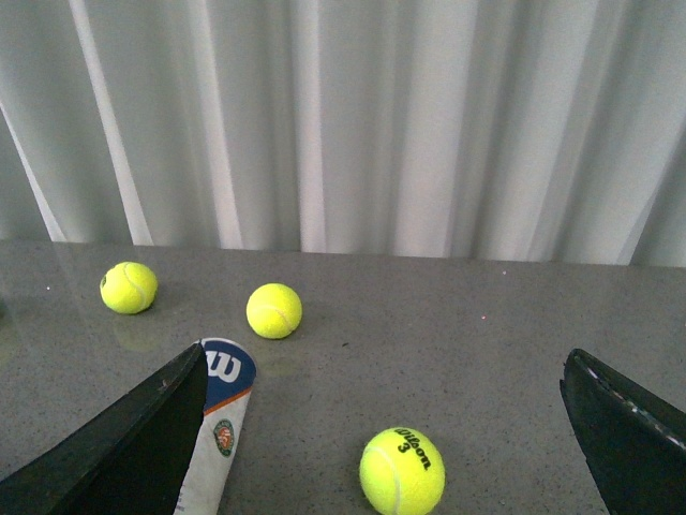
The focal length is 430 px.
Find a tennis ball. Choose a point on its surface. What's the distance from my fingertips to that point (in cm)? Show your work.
Where the fingertips would meet: at (377, 358), depth ≈ 10.0 cm
Tennis ball: at (402, 470), depth ≈ 31.4 cm
Forward = object depth − fingertip depth = 31.4 − 10.0 = 21.4 cm
Right of the fingertips ≈ 3.6 cm
Down from the fingertips ≈ 13.1 cm
Total distance = √(forward² + right² + down²) = √(21.4² + 3.6² + 13.1²) = 25.3 cm
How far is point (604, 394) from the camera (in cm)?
8.4
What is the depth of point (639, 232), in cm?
68.5
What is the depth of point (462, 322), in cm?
56.6
